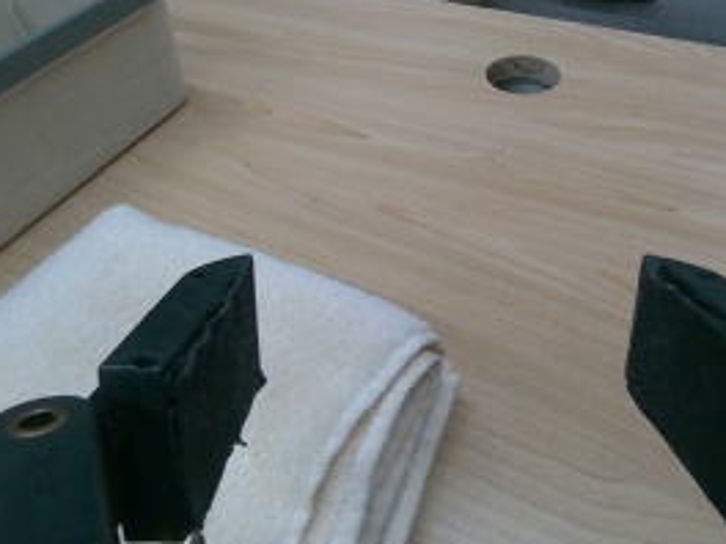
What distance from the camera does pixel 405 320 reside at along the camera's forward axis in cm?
19.7

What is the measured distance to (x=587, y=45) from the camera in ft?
1.341

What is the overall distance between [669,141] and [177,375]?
13.25 inches

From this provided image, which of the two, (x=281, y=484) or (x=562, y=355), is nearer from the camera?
(x=281, y=484)

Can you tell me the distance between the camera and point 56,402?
69mm

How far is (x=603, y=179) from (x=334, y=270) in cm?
15.2

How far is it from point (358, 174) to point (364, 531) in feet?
0.673

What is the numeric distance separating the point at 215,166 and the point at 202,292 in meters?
0.281

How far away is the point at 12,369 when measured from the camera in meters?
0.193

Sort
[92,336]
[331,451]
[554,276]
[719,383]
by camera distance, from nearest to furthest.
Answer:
[719,383] < [331,451] < [92,336] < [554,276]

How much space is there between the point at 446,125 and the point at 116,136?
0.196 m

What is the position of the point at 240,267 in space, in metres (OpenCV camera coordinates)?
(-0.019, -0.001, 0.094)

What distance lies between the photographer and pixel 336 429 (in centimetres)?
17.7

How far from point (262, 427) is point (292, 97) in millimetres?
264

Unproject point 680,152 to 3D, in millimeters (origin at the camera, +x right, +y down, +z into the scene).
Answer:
(178, -67, 322)

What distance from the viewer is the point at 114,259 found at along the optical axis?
22.0 cm

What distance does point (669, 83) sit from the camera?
1.209 feet

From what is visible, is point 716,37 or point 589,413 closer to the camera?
point 589,413

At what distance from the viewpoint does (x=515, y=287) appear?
27.0cm

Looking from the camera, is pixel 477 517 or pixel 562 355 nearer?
pixel 477 517

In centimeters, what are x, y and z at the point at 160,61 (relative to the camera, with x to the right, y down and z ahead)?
(-12.2, -12.8, 36.3)

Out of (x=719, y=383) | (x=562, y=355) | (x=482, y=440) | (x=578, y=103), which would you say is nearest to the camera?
(x=719, y=383)

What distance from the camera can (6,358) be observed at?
196 millimetres
